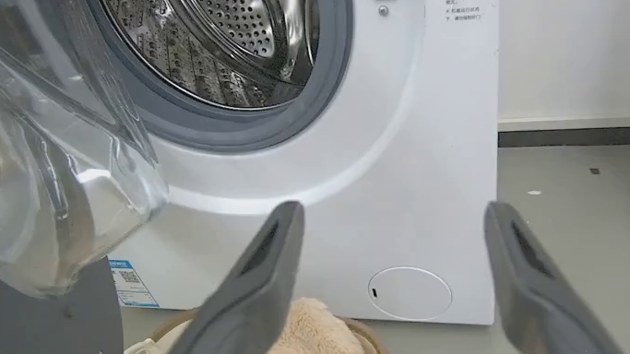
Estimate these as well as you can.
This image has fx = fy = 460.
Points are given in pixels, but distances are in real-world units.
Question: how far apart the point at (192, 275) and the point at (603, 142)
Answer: roughly 853 mm

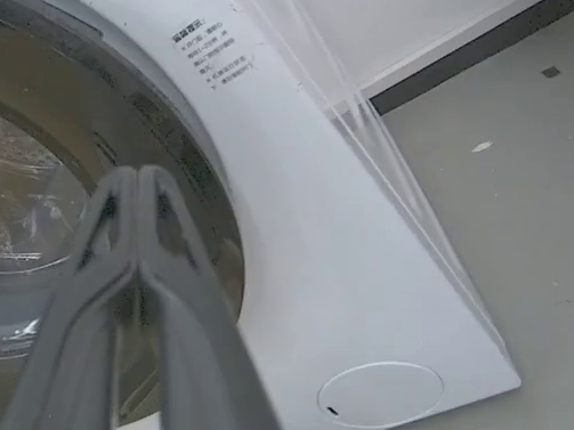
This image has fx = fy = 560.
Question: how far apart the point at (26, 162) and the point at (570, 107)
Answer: roughly 688 mm

